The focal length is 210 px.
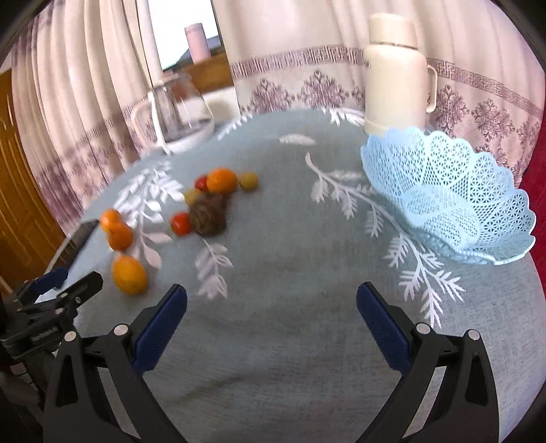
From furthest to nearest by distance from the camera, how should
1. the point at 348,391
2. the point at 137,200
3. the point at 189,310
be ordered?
1. the point at 137,200
2. the point at 189,310
3. the point at 348,391

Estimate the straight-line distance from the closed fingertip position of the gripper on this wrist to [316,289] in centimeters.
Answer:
4.2

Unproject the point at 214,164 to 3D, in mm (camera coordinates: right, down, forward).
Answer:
(-100, -107, 349)

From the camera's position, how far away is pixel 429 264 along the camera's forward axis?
14.2cm

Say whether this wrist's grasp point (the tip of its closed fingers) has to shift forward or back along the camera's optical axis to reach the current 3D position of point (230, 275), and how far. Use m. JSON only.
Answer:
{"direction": "forward", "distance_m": 0.048}

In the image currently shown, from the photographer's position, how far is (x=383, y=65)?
22.5 centimetres

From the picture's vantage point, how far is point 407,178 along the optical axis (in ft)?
0.71

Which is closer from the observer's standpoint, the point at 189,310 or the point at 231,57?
the point at 189,310

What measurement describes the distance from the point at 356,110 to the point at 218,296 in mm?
509

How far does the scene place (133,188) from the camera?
35.7cm

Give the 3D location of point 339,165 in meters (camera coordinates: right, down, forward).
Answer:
(0.093, -0.082, 0.270)

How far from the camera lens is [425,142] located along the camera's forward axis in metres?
0.21

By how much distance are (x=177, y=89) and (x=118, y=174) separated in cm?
60.8

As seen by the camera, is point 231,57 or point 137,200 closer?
point 137,200

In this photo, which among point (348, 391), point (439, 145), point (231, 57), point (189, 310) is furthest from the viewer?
point (231, 57)

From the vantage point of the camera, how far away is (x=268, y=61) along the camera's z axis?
456mm

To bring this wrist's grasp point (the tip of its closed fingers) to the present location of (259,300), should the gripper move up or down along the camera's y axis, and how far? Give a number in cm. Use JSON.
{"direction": "down", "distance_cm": 2.1}

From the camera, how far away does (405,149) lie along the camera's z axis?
0.22 meters

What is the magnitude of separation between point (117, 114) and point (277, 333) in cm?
91.3

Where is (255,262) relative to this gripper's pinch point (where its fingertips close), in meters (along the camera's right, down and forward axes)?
(-0.015, -0.003, 0.053)

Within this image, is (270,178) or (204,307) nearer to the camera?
(204,307)

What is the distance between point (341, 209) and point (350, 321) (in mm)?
117

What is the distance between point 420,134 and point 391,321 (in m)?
0.26

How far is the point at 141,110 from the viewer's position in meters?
0.36

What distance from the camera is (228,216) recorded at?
0.24m

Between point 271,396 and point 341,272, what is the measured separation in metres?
0.11

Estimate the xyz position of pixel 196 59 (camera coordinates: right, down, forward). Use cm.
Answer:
(-24.4, -54.5, 49.7)
